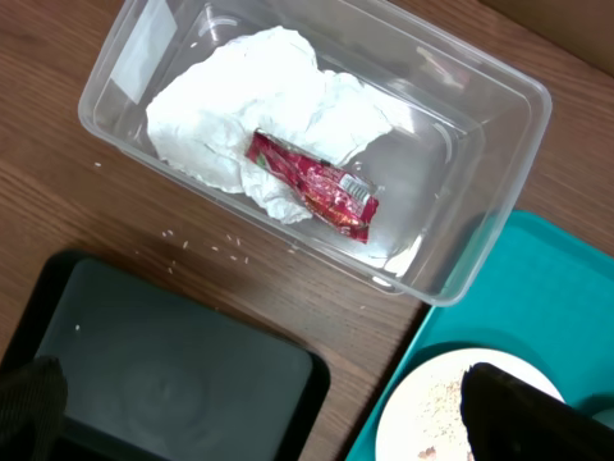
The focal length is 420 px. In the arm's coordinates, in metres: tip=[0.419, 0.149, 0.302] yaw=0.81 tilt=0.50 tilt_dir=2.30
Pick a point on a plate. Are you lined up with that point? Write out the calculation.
Plate: at (399, 434)
Where the gripper would land: (251, 281)
Offset right in the image ≈ 0.141 m
Offset up in the image ≈ -0.144 m
Image right, in the arm's axes = (cos(yaw), sin(yaw)) = (cos(0.81), sin(0.81)) = (0.689, 0.724)
Image up, in the arm's axes = (-sin(yaw), cos(yaw)) = (-0.724, 0.689)
Move = offset right · image right + offset up · image up = 0.141 · (0.689, 0.724) + (-0.144) · (-0.724, 0.689) = (0.201, 0.003) m
Target = tip + move = (0.419, 0.149) + (0.201, 0.003) = (0.620, 0.152) m
Distance to move = √(0.201² + 0.003²) = 0.201 m
Lined up (within 0.02 m)? 0.201 ≥ 0.02, so no
